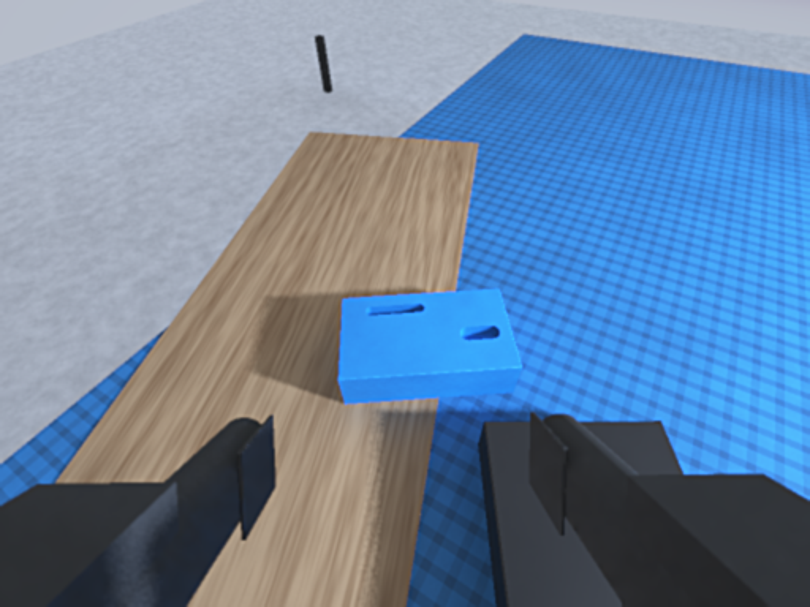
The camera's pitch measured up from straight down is 41 degrees.
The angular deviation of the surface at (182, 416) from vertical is 90 degrees.
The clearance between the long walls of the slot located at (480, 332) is 1.1 centimeters.
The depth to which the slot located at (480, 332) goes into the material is 0.9 centimeters.
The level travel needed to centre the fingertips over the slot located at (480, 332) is 11.7 centimeters.
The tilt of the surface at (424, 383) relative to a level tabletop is 90 degrees.
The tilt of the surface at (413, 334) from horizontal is 0 degrees.
